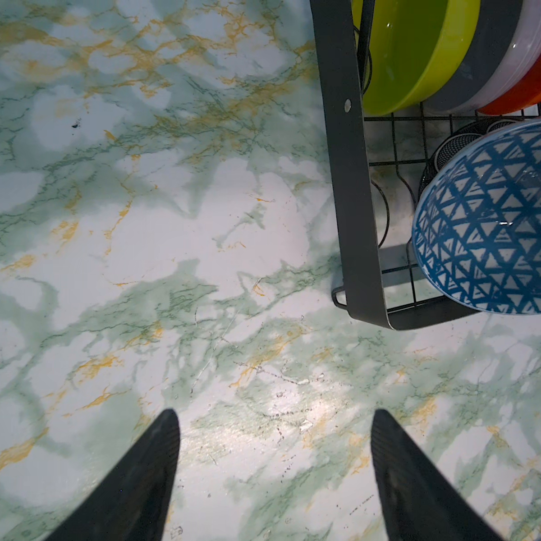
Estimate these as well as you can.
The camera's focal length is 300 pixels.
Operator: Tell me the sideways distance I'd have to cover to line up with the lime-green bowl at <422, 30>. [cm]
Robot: Looks like 10.9 cm right.
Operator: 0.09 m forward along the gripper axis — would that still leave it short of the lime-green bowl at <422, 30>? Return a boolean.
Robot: true
